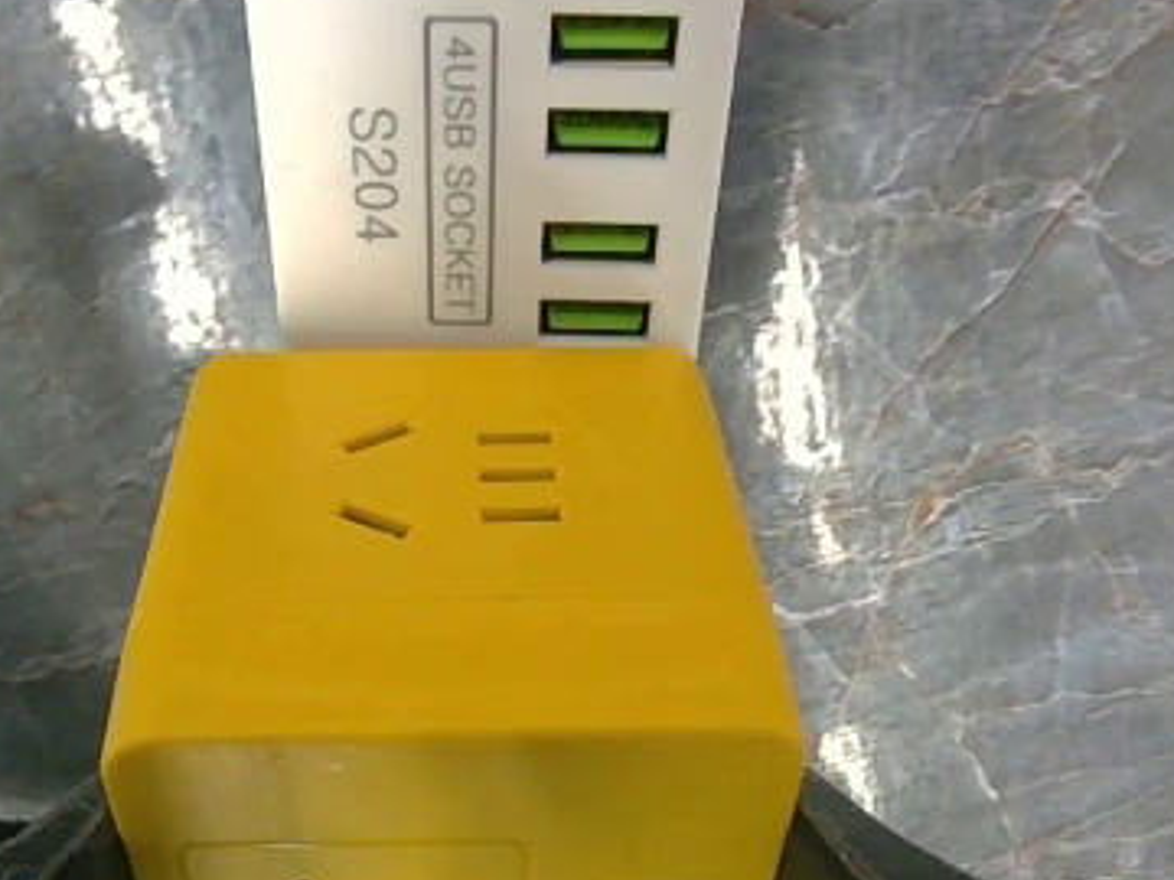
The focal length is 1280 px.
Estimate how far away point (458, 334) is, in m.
0.15
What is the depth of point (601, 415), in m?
0.14
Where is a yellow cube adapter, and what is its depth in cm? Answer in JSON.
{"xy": [454, 708], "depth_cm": 10.7}
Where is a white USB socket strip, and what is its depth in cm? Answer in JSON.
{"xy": [494, 89], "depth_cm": 13.4}
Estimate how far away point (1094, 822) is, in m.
0.24
